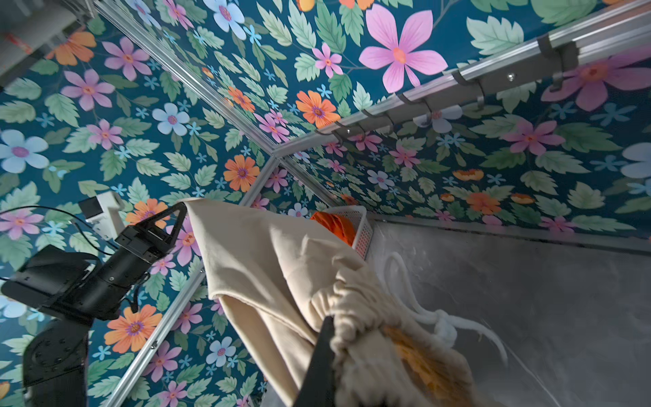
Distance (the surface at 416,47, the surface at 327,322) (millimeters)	359
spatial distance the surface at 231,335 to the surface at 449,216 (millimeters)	812
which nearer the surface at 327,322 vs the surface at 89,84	surface at 327,322
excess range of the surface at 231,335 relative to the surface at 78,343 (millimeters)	452
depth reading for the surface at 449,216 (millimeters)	657
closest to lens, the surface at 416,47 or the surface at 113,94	surface at 416,47
